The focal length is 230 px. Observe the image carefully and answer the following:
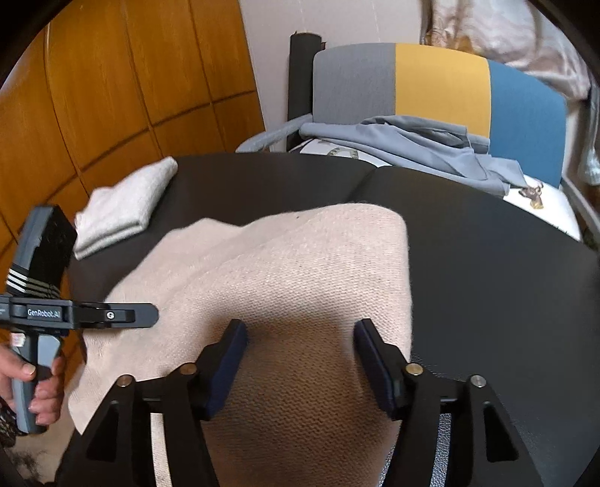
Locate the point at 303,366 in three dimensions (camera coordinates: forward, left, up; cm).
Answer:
(11.0, -0.2, -5.3)

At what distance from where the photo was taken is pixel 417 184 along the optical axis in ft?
1.062

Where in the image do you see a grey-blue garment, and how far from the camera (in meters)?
(412, 142), 0.591 meters

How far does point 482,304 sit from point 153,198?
553mm

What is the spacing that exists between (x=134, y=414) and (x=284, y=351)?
0.279 feet

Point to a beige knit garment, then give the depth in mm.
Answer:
[300, 269], 149 mm

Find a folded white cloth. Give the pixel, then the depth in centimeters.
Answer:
(123, 205), 34.7 centimeters

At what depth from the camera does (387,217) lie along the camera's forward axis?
179 millimetres

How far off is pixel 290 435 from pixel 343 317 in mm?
70

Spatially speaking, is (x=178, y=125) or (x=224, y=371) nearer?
(x=224, y=371)

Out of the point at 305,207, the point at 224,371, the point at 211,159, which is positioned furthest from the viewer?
the point at 211,159

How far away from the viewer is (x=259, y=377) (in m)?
0.109

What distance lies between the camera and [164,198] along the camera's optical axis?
445 mm

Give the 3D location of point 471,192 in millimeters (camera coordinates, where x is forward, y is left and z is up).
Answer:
(297, -292, 120)

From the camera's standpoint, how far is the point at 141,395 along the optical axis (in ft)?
0.197

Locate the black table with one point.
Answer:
(487, 262)

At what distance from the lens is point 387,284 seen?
13.7 centimetres

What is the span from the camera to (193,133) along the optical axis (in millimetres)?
947

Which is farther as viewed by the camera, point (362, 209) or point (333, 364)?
point (362, 209)

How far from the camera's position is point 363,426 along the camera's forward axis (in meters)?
0.084

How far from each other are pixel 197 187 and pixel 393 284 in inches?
17.57
